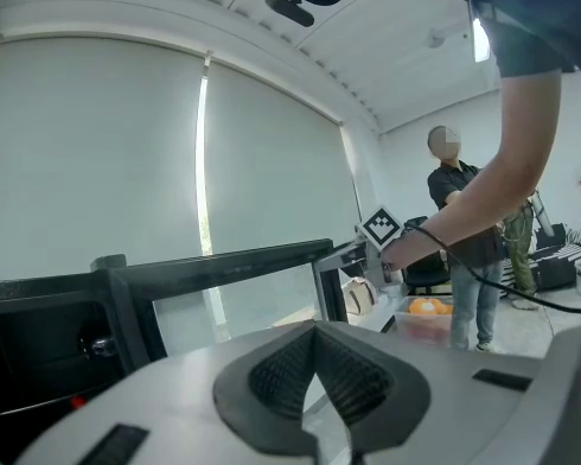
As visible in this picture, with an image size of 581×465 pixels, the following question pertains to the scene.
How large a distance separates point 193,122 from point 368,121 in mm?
2742

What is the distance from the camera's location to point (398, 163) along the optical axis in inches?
100.21

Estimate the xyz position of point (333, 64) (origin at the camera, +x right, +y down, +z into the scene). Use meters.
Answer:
(0.464, -2.035, 1.637)

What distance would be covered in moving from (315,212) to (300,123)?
1.009 meters

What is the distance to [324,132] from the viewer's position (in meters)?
2.039

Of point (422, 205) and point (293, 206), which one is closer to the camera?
point (293, 206)

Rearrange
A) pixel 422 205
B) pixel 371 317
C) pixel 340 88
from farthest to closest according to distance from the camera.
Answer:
pixel 422 205, pixel 340 88, pixel 371 317

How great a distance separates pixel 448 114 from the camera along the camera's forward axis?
1.886 meters

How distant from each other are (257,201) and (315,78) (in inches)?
69.48

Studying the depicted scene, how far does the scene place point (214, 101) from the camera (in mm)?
1105

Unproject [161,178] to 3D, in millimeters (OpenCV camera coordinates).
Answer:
(-680, -278, 830)

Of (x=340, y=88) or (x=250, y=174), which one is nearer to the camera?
(x=250, y=174)

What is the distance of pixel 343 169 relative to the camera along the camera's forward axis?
214.2cm

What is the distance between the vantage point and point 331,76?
6.000ft

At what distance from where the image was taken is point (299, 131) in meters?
1.705

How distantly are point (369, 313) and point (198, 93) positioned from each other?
87.47 inches

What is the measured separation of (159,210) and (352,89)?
2782mm

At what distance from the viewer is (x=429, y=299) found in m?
1.332

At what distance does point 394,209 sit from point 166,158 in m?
2.979

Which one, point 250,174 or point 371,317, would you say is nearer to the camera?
point 250,174

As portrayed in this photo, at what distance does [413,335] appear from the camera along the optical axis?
1350mm

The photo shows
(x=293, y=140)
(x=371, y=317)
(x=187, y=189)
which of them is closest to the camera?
(x=187, y=189)

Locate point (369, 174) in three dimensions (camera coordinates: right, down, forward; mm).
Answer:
(975, -726, 2040)
